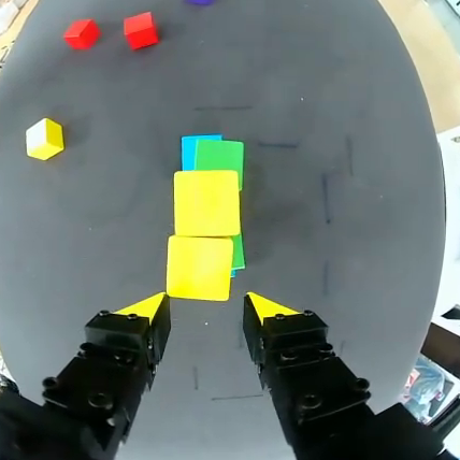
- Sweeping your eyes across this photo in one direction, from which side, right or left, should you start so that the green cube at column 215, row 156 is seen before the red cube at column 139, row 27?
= right
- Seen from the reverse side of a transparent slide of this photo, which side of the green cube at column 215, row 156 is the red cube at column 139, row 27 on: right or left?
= right
